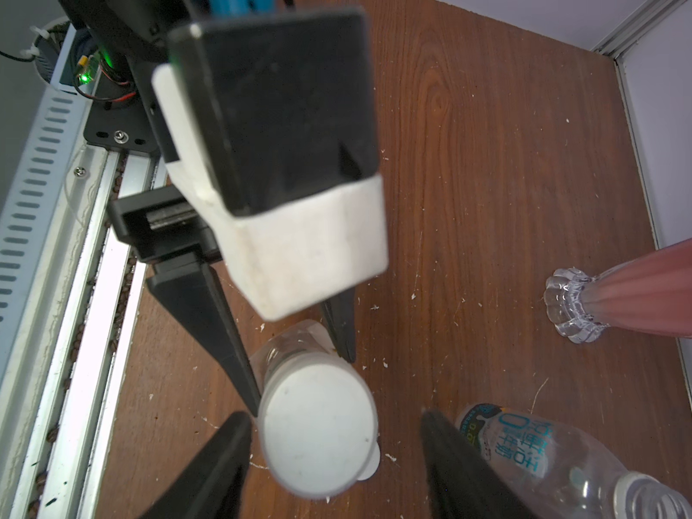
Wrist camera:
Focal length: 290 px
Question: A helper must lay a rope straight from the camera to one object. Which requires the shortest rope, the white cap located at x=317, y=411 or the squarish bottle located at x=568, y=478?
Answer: the white cap

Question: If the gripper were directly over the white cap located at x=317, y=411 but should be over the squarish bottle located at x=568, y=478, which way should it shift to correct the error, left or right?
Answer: right

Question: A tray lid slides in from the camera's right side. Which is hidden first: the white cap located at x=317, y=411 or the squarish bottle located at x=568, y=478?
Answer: the squarish bottle

